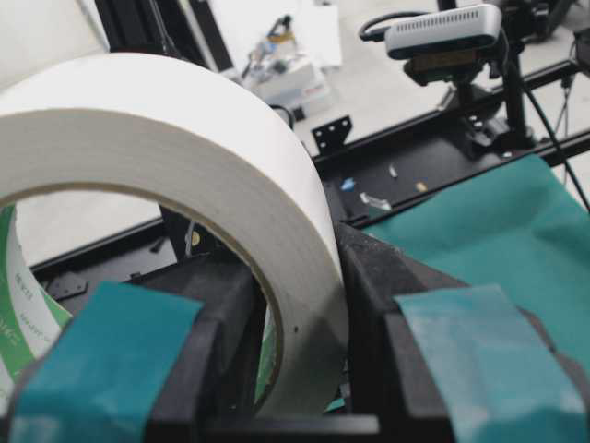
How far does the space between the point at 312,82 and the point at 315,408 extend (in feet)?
9.074

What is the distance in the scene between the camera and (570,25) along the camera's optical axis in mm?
2973

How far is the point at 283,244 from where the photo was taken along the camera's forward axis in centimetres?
11.4

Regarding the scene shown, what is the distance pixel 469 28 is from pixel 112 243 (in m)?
0.634

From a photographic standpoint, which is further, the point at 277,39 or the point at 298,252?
the point at 277,39

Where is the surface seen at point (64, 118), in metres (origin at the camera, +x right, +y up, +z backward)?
(-0.038, 0.017, -0.100)

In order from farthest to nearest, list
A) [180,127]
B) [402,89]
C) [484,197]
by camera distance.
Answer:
[402,89]
[484,197]
[180,127]

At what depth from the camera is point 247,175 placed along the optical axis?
10.6 cm

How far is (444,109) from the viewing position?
0.863 meters

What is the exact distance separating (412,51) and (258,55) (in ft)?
8.217

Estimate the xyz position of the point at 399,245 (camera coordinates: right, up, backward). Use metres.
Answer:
(0.133, -0.033, -0.681)

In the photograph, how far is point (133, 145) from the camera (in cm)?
10.2

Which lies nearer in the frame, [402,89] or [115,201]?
[115,201]

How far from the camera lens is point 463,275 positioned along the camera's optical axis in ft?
2.038

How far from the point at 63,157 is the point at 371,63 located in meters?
3.041

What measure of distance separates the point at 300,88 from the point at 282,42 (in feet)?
1.231

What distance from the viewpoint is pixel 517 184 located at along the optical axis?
26.40 inches

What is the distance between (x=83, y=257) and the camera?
89.0 cm

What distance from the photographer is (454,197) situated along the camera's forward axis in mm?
692

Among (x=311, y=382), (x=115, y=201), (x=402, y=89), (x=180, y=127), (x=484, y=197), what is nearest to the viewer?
(x=180, y=127)

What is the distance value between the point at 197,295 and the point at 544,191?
631 mm

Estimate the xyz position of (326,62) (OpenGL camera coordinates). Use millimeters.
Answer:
(224, 835, -3155)
